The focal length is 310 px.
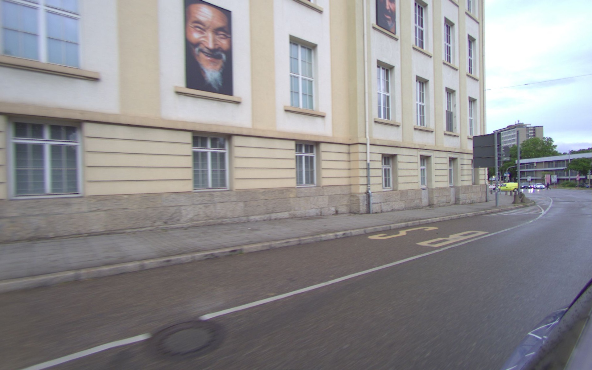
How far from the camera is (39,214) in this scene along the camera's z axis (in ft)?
24.9

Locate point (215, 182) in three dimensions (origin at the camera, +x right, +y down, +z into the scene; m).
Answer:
(-2.85, 0.04, 11.36)

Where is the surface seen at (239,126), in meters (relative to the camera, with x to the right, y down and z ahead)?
(-1.93, -1.95, 11.20)

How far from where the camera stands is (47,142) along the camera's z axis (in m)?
8.03

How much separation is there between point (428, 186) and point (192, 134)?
15.2 m

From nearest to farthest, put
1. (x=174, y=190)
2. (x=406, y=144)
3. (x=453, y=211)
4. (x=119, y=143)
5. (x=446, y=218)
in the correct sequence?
(x=119, y=143) < (x=174, y=190) < (x=446, y=218) < (x=453, y=211) < (x=406, y=144)

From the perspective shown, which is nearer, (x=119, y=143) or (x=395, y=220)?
(x=119, y=143)

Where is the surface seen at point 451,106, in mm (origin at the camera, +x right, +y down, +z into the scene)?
(11675, -5279, 22409)

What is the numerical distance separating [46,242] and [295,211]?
8.20 m

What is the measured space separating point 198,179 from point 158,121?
93.6 inches

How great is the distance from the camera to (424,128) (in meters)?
19.1

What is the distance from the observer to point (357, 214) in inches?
542

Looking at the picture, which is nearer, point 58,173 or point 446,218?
point 58,173

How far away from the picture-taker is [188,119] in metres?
10.2

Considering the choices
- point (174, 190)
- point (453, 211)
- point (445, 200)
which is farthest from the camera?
point (445, 200)

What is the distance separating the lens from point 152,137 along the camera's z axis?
937cm

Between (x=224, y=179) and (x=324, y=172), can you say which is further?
(x=324, y=172)

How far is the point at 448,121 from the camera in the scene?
21393 millimetres

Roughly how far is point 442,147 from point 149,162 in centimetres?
1805

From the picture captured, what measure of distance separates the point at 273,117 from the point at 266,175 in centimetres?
228

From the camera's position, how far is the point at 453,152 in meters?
21.4

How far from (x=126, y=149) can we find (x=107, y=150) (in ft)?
1.61

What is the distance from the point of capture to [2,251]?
633cm
